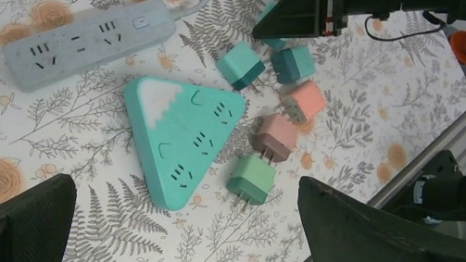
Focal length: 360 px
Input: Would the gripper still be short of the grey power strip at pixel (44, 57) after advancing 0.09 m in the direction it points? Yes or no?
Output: yes
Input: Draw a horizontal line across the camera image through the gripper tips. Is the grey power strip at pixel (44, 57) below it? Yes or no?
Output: no
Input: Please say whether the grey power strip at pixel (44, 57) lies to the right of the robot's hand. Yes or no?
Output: no
